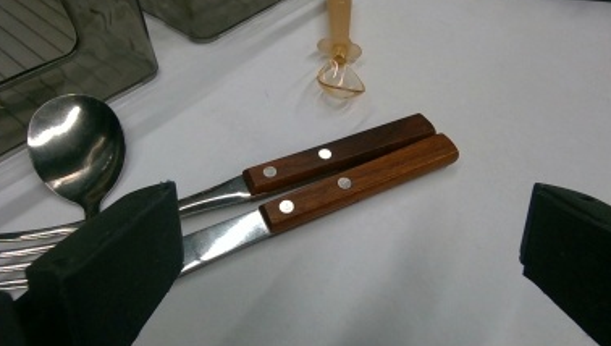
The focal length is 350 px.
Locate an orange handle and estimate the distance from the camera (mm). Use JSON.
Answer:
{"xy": [338, 42], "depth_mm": 214}

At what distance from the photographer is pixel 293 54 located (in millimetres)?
222

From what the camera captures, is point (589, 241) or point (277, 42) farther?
point (277, 42)

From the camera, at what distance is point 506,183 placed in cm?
17.1

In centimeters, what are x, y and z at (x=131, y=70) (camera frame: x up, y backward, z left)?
(5.3, -18.4, 9.0)

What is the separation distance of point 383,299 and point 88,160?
134 millimetres

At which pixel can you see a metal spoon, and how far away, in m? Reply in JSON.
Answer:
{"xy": [75, 143], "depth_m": 0.151}

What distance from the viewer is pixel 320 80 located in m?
0.199

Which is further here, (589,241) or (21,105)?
(21,105)

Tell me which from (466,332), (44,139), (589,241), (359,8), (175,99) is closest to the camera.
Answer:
(589,241)

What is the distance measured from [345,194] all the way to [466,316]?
0.066m

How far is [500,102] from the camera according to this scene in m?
0.209

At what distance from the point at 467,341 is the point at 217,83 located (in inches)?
6.84

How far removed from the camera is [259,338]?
0.122 meters

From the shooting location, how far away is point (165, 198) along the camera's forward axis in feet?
0.258

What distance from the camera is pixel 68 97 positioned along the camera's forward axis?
158mm

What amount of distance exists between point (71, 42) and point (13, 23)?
2.1cm

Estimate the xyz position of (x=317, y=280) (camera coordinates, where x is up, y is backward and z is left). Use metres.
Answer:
(-0.042, -0.136, -0.005)

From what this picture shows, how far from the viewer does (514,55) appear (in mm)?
240

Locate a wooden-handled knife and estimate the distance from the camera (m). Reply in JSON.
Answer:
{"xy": [366, 178], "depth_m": 0.154}
